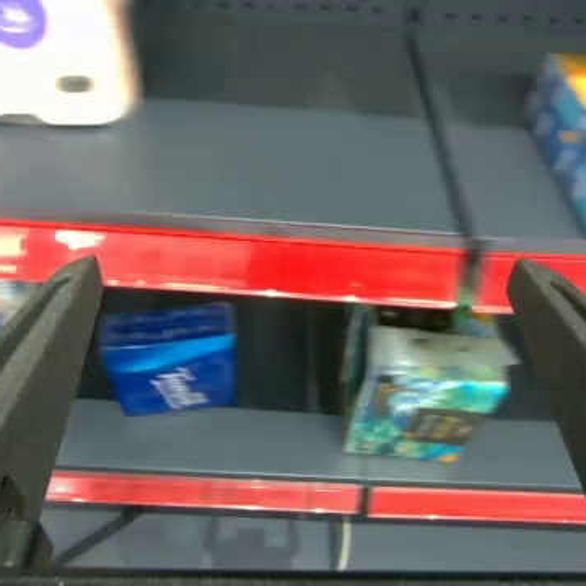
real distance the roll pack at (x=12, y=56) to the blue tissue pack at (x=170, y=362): 36.4 cm.
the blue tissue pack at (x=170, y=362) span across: 14.7 cm.
